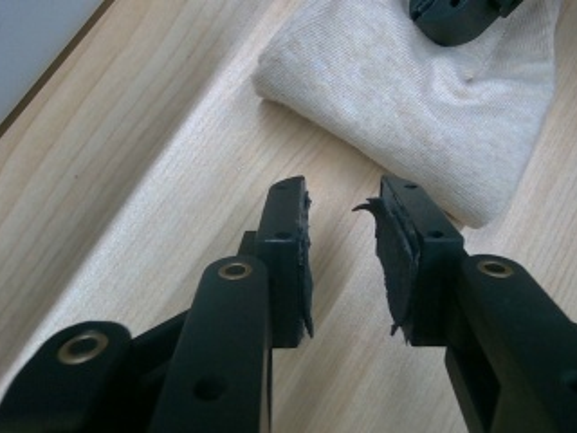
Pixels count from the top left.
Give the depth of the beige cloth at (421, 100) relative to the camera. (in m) approximately 0.117 m
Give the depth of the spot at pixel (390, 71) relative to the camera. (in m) approximately 0.115 m
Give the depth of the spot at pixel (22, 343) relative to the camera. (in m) approximately 0.120 m
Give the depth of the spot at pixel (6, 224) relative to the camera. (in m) approximately 0.126 m
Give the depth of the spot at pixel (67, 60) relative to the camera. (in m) approximately 0.136 m
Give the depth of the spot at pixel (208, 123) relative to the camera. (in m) approximately 0.134 m
